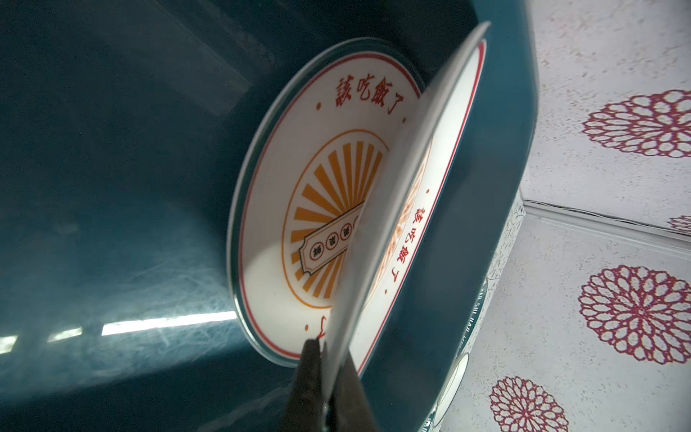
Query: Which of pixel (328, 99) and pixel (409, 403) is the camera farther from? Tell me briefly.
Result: Pixel (409, 403) is deeper.
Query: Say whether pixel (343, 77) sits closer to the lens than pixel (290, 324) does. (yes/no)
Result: yes
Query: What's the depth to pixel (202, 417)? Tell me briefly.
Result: Looks like 5.2 in.
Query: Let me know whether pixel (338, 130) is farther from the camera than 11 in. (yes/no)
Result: no
